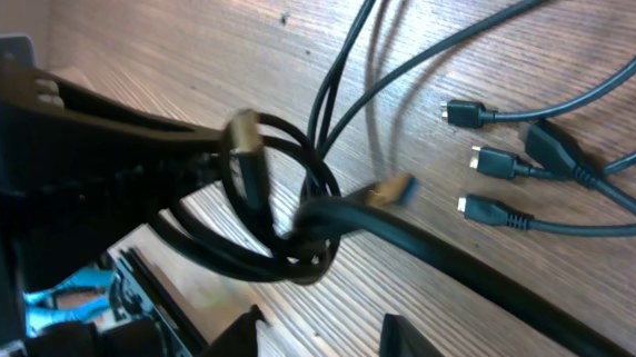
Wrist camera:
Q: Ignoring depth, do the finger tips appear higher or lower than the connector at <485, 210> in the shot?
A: lower
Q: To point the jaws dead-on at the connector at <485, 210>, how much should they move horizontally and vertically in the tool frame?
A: right: 95 millimetres and down: 23 millimetres
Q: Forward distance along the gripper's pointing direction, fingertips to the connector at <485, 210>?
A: 120 millimetres
